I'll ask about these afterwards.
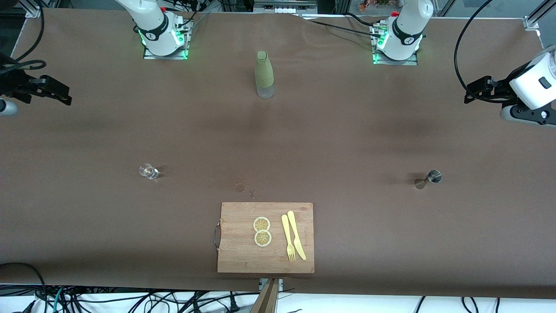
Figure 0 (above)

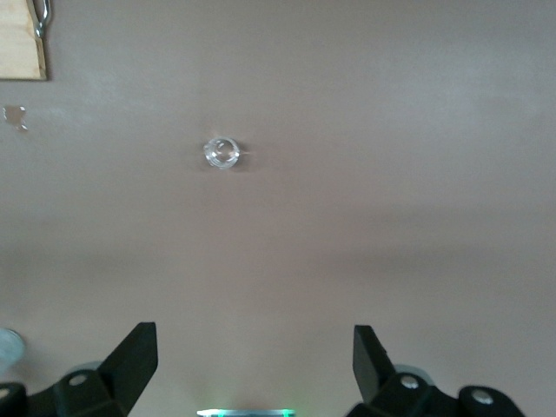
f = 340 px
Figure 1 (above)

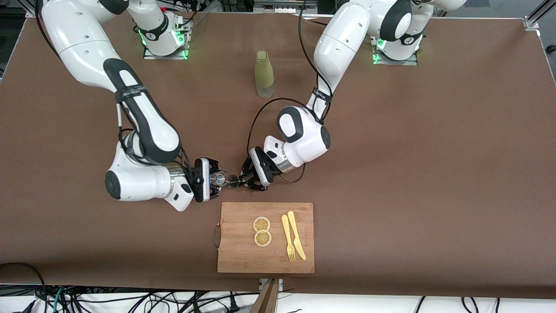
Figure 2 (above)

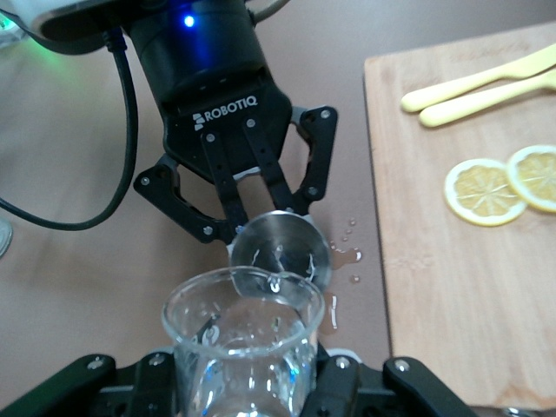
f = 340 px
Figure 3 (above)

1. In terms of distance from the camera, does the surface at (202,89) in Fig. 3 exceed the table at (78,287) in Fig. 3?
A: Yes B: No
B
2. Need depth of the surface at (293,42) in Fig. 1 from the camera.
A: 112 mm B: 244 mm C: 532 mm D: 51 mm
C
